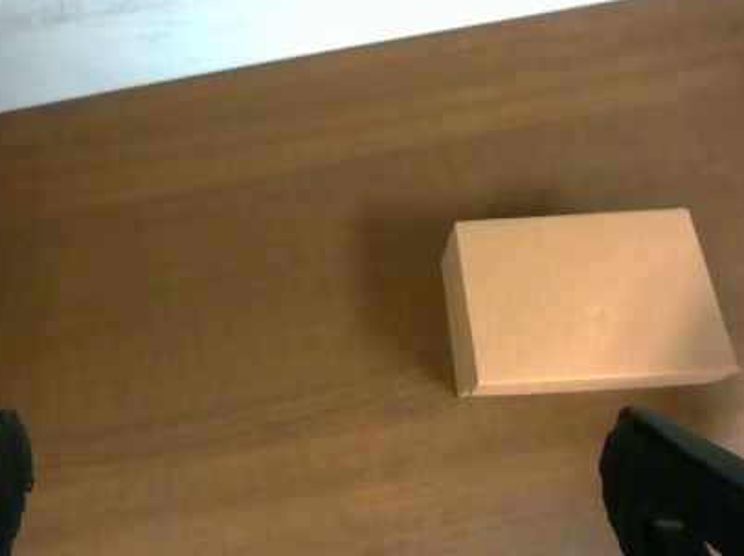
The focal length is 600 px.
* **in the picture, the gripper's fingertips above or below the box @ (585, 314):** below
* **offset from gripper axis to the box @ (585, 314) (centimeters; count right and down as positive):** [20.1, 19.4]
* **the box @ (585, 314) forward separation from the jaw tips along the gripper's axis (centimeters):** 31.9
